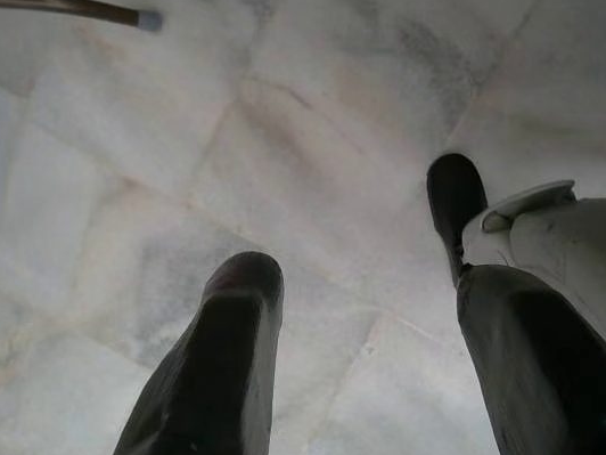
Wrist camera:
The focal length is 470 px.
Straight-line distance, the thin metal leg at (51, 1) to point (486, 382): 26.6 inches.
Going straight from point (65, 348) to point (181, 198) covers 12.3 inches.
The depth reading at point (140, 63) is 26.2 inches.
